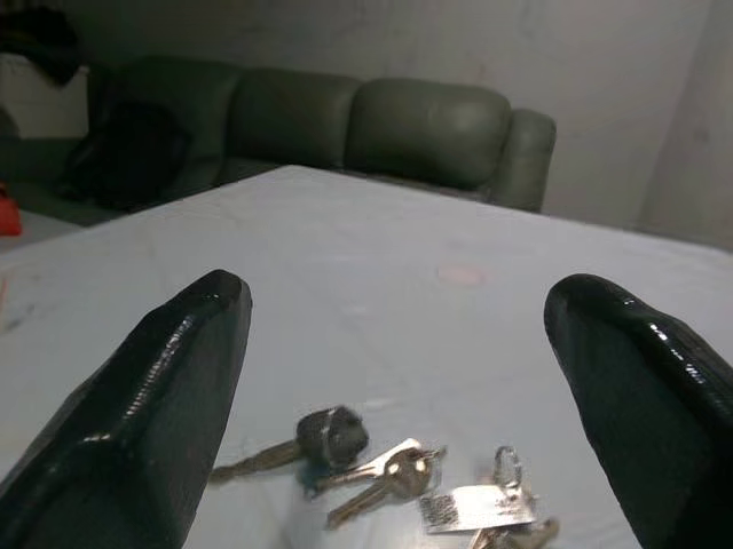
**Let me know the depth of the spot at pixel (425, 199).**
Its depth is about 83.1 centimeters.

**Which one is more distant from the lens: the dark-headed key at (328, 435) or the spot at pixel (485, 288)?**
It would be the spot at pixel (485, 288).

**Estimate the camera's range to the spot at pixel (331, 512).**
I'd say 20.1 centimeters.

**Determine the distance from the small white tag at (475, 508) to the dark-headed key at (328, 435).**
They're about 7.5 centimeters apart.

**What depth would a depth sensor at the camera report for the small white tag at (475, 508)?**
It's 21.1 centimeters away.

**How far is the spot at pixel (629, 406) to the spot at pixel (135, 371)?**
They're about 7.4 centimeters apart.

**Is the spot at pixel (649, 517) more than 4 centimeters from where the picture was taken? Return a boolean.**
True

